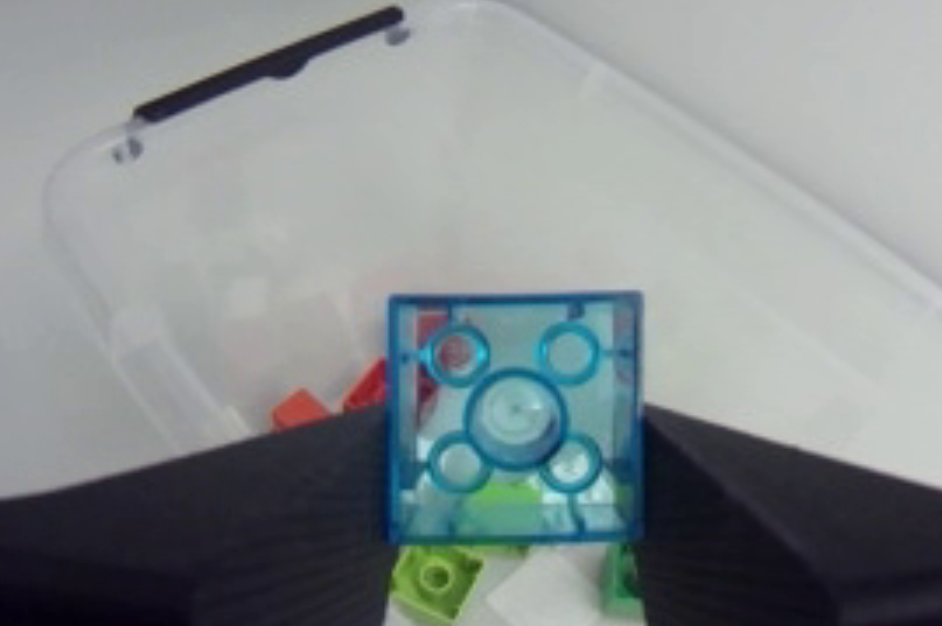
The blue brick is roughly 3.1 centimetres across.
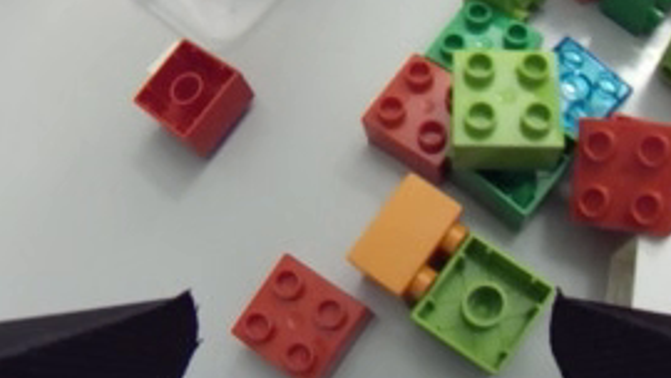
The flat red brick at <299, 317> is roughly 3.3 centimetres across.
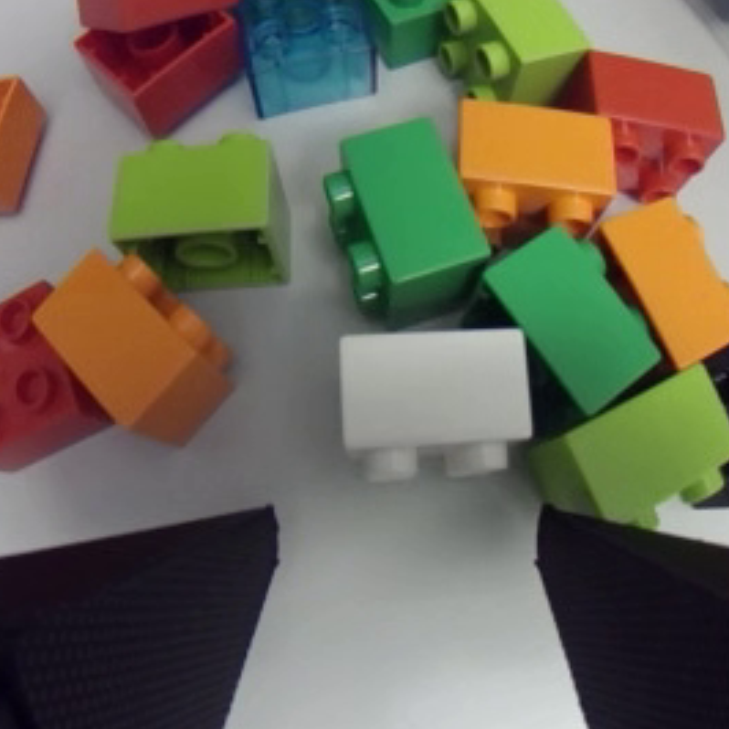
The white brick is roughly 2.0 centimetres across.
